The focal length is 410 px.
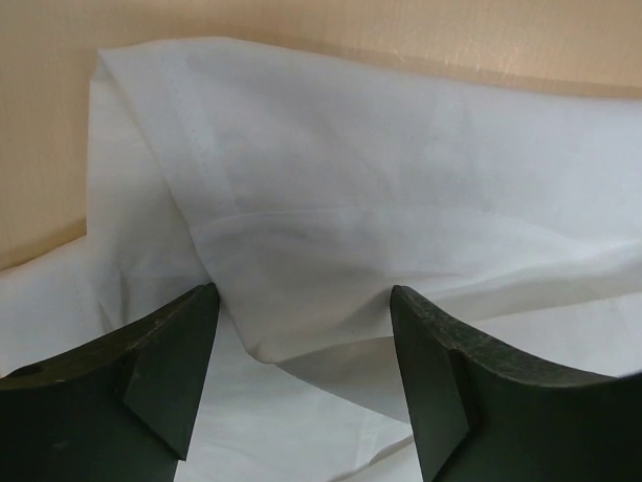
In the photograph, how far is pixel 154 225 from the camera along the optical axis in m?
0.13

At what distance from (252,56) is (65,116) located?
5.9 centimetres

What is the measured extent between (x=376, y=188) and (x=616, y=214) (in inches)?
4.00

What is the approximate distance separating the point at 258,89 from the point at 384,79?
0.04 meters

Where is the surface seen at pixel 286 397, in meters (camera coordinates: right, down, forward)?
(-0.015, 0.066, 0.171)

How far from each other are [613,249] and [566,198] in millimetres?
36

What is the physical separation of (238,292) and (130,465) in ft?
0.23

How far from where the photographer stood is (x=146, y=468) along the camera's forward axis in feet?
0.29

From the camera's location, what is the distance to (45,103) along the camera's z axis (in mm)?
119

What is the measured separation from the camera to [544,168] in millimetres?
151

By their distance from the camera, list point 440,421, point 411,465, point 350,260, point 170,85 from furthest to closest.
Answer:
point 411,465 → point 350,260 → point 170,85 → point 440,421

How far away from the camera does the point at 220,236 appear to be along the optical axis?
13.9 cm

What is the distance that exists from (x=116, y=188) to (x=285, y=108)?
58mm

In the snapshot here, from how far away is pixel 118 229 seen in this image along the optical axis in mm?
129

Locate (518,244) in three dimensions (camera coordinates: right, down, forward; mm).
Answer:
(77, 1, 160)

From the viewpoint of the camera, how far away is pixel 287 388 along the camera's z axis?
16.9 centimetres

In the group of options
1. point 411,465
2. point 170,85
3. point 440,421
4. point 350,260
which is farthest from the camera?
point 411,465

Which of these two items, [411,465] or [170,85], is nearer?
[170,85]

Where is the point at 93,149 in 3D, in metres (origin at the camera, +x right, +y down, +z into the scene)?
(-0.068, -0.028, 0.123)

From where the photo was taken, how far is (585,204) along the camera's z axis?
0.523 feet

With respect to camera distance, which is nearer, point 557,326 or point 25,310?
point 25,310

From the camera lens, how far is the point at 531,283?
0.17m

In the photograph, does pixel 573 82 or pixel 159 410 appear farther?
pixel 573 82
